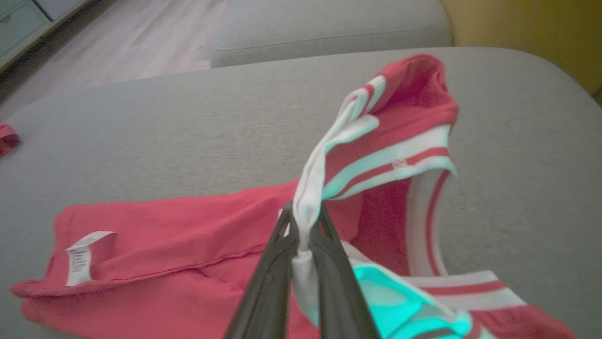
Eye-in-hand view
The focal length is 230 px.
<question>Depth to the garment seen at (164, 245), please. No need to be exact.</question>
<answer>20 cm</answer>
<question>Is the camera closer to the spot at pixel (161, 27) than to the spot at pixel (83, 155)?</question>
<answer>no</answer>
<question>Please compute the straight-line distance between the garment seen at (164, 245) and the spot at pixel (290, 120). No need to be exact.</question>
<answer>19 cm</answer>
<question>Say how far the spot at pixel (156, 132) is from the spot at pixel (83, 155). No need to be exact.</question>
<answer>11 cm</answer>
